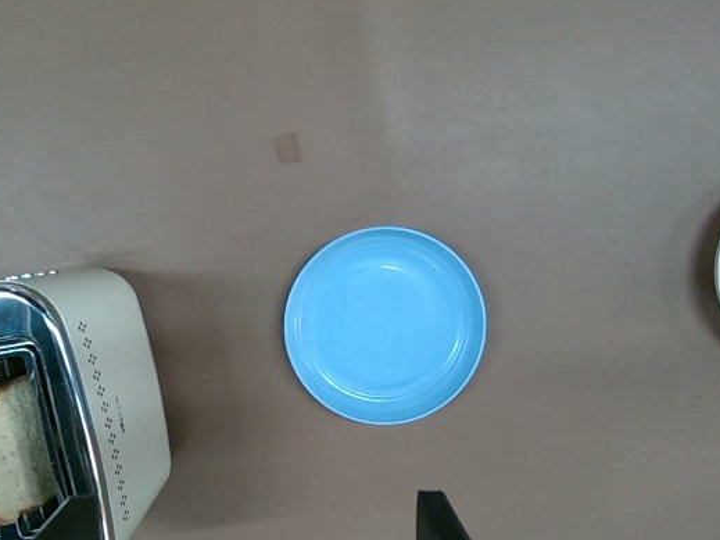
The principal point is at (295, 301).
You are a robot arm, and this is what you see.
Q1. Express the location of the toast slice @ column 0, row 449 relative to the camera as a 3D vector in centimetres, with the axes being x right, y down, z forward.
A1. [-21.0, 10.5, 38.0]

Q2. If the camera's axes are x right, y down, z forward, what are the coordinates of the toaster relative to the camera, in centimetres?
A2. [-16.8, 2.1, 39.4]

